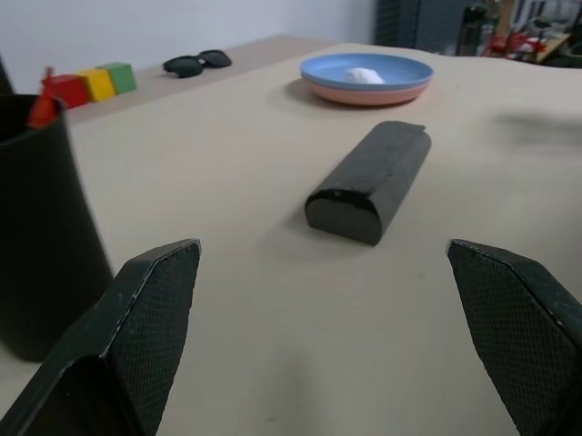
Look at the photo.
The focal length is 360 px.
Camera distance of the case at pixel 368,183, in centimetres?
Around 26.0 cm
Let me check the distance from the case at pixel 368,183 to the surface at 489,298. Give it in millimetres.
Around 184 mm
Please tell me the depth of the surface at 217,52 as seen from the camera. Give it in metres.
Around 0.707 m
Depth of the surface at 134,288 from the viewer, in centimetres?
Around 6.7 cm
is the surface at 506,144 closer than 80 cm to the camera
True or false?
True
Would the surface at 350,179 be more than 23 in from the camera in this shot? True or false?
False
